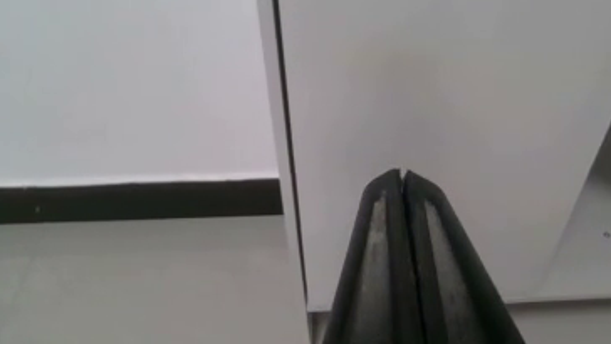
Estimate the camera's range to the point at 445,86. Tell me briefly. I'd estimate 32.3 centimetres.
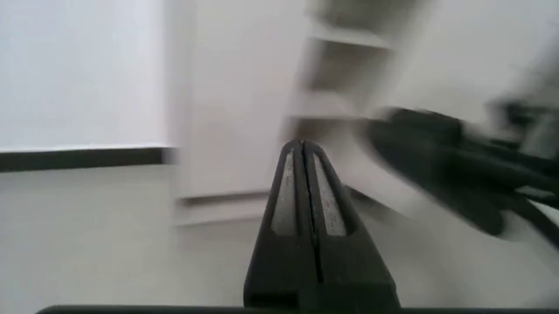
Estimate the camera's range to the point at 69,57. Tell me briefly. I'd estimate 57.0 centimetres.
